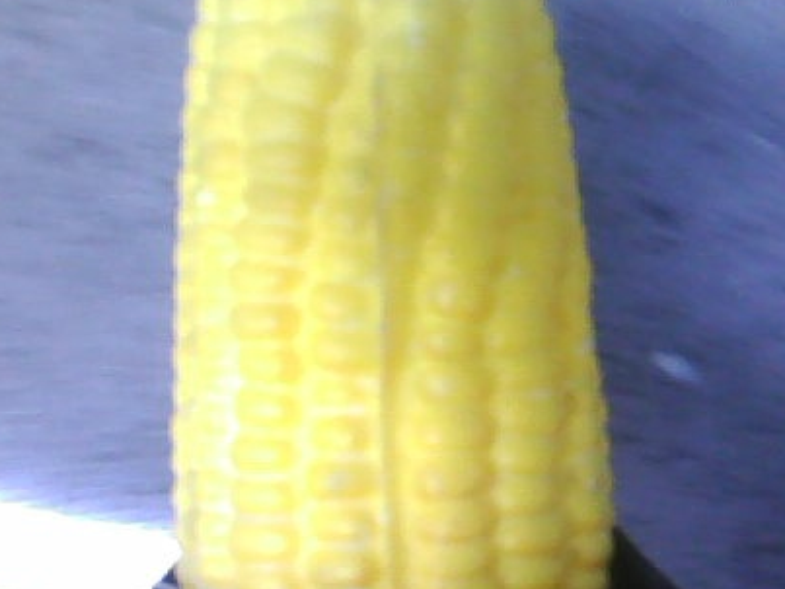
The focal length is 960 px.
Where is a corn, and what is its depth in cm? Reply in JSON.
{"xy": [392, 486], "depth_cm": 8.4}
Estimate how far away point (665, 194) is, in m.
0.20
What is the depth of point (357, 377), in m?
0.08
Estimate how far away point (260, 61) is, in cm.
8.8
